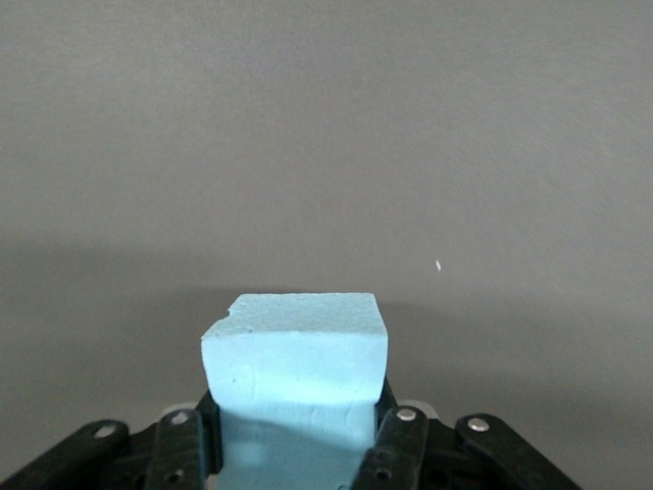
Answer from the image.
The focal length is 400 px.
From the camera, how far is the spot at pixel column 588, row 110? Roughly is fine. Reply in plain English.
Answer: Roughly 222 millimetres.
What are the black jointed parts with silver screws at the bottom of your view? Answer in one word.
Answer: Gripper
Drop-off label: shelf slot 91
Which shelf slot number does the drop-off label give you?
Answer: Slot 91
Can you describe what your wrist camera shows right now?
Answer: A pale blue block with a chipped corner is held between two black gripper fingers. Behind it is a plain grey surface with soft shadows and a tiny white speck.
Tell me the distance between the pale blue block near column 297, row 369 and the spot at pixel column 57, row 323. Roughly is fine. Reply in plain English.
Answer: Roughly 190 millimetres.
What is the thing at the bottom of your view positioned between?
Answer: The pale blue block is between your two black gripper fingers.
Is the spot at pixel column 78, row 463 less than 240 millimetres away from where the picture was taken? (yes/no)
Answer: yes
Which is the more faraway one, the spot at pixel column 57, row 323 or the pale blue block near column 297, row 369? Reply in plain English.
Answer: That's the spot at pixel column 57, row 323.
